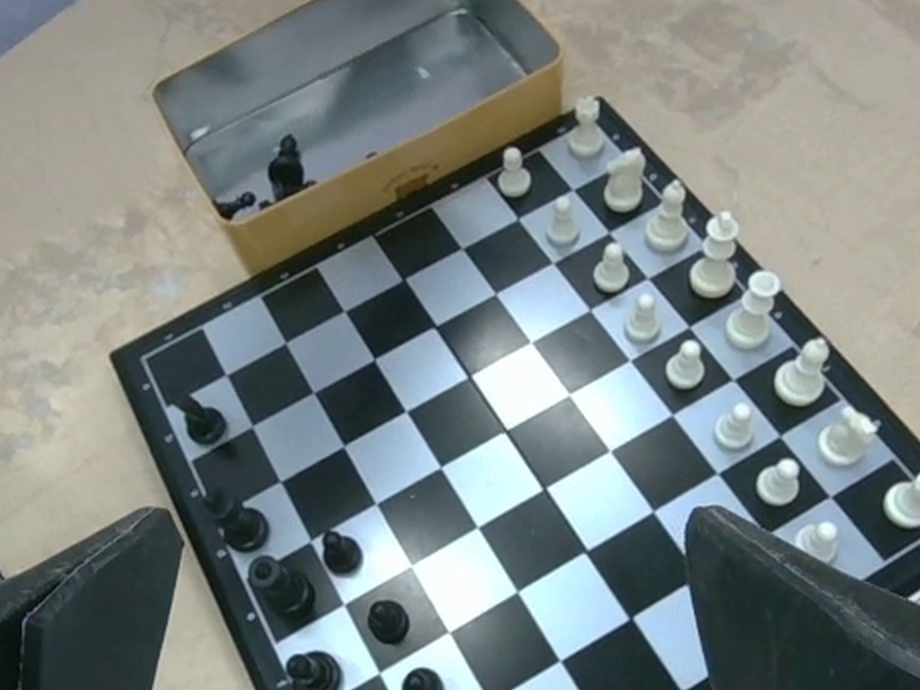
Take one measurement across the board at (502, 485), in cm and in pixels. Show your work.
True span: about 28.2 cm
Endpoints: (236, 645), (797, 308)
Span in pixels = sqrt((797 - 236)^2 + (645 - 308)^2) = 654 px
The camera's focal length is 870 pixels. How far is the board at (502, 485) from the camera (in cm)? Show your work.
Distance = focal length * true span / span in pixels = 870 * 28.2 / 654 = 37.5 cm
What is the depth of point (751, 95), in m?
0.460
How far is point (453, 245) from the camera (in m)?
0.422
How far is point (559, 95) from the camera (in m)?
0.436
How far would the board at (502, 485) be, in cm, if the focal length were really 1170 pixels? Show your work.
Distance = focal length * true span / span in pixels = 1170 * 28.2 / 654 = 50.4 cm
